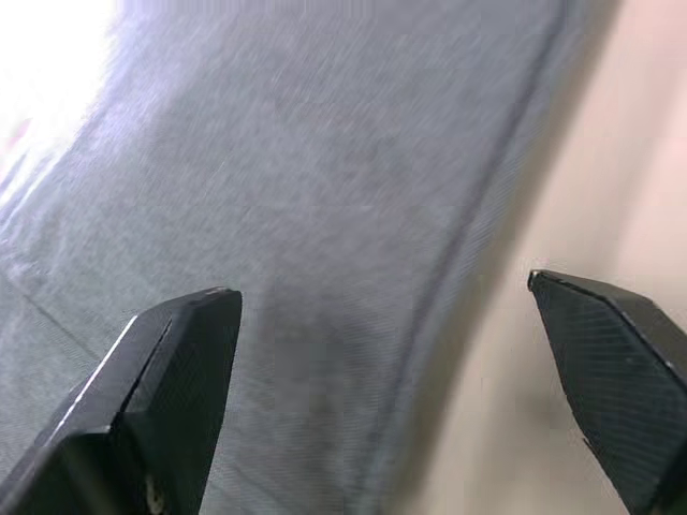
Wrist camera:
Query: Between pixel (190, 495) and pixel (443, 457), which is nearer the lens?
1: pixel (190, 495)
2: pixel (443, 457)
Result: 1
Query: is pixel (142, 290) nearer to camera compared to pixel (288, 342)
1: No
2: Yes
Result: 1
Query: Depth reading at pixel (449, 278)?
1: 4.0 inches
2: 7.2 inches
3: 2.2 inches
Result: 1
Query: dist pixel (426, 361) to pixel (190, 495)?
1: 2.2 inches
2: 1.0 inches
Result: 1
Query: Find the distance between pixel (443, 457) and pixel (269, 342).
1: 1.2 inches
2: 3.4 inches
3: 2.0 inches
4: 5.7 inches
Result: 3
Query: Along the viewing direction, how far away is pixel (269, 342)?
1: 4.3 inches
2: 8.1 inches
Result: 1
